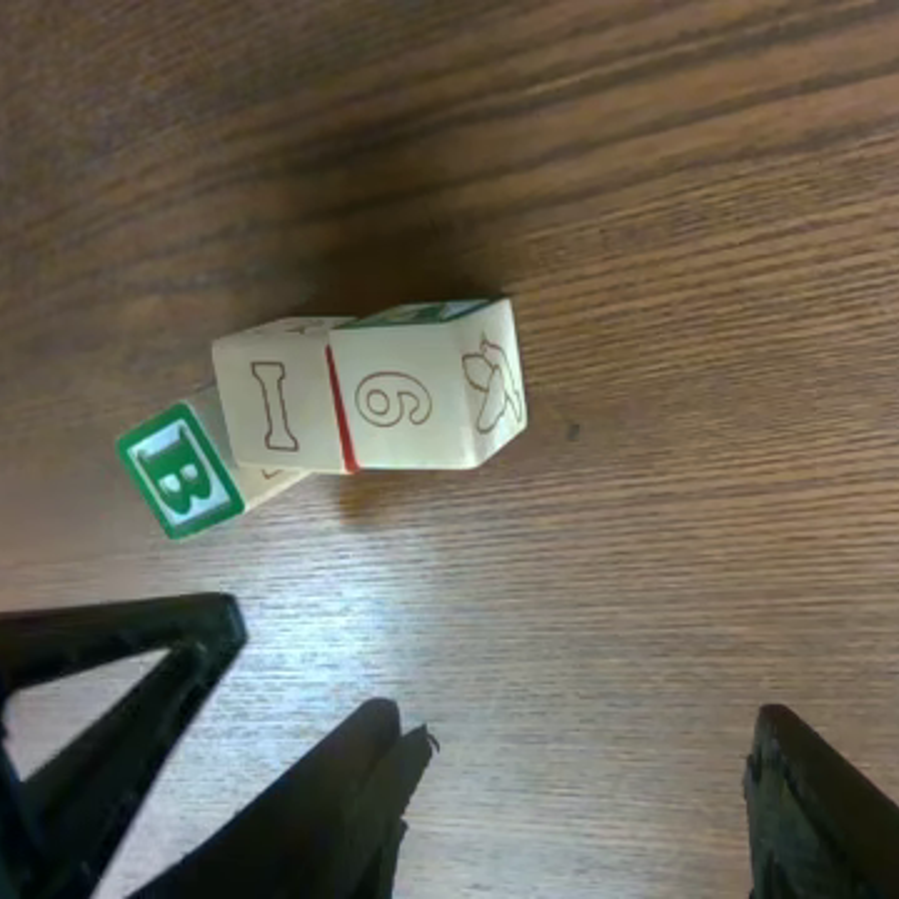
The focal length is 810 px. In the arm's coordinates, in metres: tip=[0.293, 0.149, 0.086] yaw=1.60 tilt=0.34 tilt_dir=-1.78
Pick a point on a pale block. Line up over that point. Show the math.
Pale block: pixel (425, 358)
Where the gripper would land: (716, 466)
Gap right in the picture ≈ -0.054 m
Gap up in the picture ≈ 0.027 m
Picture right, in the arm's axes = (cos(yaw), sin(yaw)) = (cos(1.60), sin(1.60)) = (-0.029, 1.000)
Picture up, in the arm's axes = (-sin(yaw), cos(yaw)) = (-1.000, -0.029)
Move = gap right × picture right + gap up × picture up = -0.054 × (-0.029, 1.000) + 0.027 × (-1.000, -0.029) = (-0.025, -0.055) m
Target = tip + move = (0.293, 0.149) + (-0.025, -0.055) = (0.268, 0.094) m
Length of the move = √((-0.025)² + (-0.055)²) = 0.060 m
Already lined up (within 0.02 m)? 0.060 ≥ 0.02, so no
